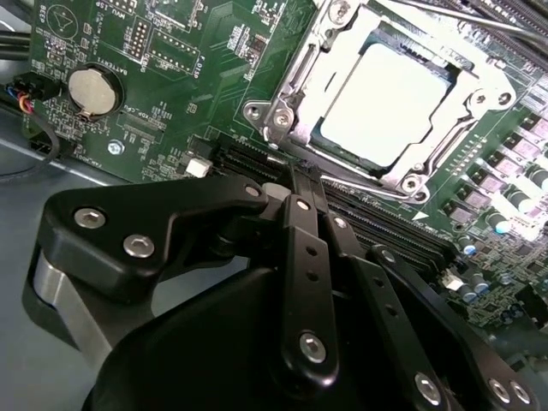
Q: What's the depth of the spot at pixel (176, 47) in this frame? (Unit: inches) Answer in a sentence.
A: The camera is 5.5 inches from the spot at pixel (176, 47).
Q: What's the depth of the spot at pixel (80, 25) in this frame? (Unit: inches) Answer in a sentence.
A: The camera is 5.4 inches from the spot at pixel (80, 25).
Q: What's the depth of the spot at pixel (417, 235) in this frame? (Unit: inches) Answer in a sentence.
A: The camera is 7.2 inches from the spot at pixel (417, 235).
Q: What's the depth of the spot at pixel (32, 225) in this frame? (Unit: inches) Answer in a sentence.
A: The camera is 5.2 inches from the spot at pixel (32, 225).
